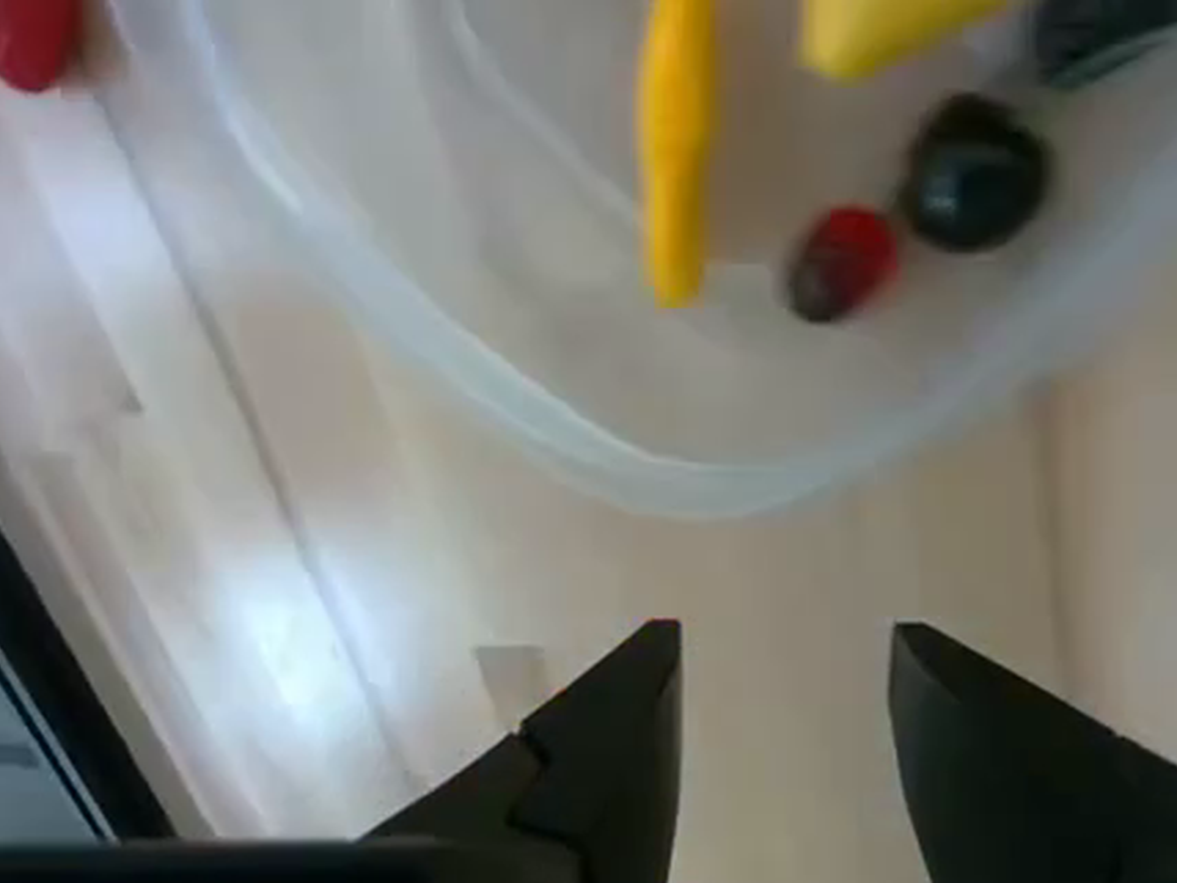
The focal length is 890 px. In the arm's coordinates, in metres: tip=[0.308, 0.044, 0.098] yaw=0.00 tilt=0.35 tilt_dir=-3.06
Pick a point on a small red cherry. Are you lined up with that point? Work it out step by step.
Small red cherry: pixel (848, 257)
Spot straight below the gripper: (904, 439)
Gap right in the picture ≈ -0.008 m
Gap up in the picture ≈ 0.041 m
Picture right, in the arm's axes = (cos(yaw), sin(yaw)) = (cos(0.00), sin(0.00)) = (1.000, 0.000)
Picture up, in the arm's axes = (-sin(yaw), cos(yaw)) = (0.000, 1.000)
Move = gap right · picture right + gap up · picture up = -0.008 · (1.000, 0.000) + 0.041 · (0.000, 1.000) = (-0.008, 0.041) m
Goal = tip + move = (0.308, 0.044) + (-0.008, 0.041) = (0.300, 0.085) m
Distance to move = √((-0.008)² + 0.041²) = 0.042 m
Lined up (within 0.02 m)? 0.042 ≥ 0.02, so no
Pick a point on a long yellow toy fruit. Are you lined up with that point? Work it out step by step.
Long yellow toy fruit: pixel (677, 70)
Spot straight below the gripper: (904, 439)
Gap right in the picture ≈ -0.041 m
Gap up in the picture ≈ 0.072 m
Picture right, in the arm's axes = (cos(yaw), sin(yaw)) = (cos(0.00), sin(0.00)) = (1.000, 0.000)
Picture up, in the arm's axes = (-sin(yaw), cos(yaw)) = (0.000, 1.000)
Move = gap right · picture right + gap up · picture up = -0.041 · (1.000, 0.000) + 0.072 · (0.000, 1.000) = (-0.041, 0.072) m
Goal = tip + move = (0.308, 0.044) + (-0.041, 0.072) = (0.267, 0.116) m
Distance to move = √((-0.041)² + 0.072²) = 0.083 m
Lined up (within 0.02 m)? 0.083 ≥ 0.02, so no
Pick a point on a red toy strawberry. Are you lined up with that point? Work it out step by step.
Red toy strawberry: pixel (12, 45)
Spot straight below the gripper: (904, 439)
Gap right in the picture ≈ -0.201 m
Gap up in the picture ≈ 0.082 m
Picture right, in the arm's axes = (cos(yaw), sin(yaw)) = (cos(0.00), sin(0.00)) = (1.000, 0.000)
Picture up, in the arm's axes = (-sin(yaw), cos(yaw)) = (0.000, 1.000)
Move = gap right · picture right + gap up · picture up = -0.201 · (1.000, 0.000) + 0.082 · (0.000, 1.000) = (-0.201, 0.082) m
Goal = tip + move = (0.308, 0.044) + (-0.201, 0.082) = (0.107, 0.126) m
Distance to move = √((-0.201)² + 0.082²) = 0.217 m
Lined up (within 0.02 m)? 0.217 ≥ 0.02, so no
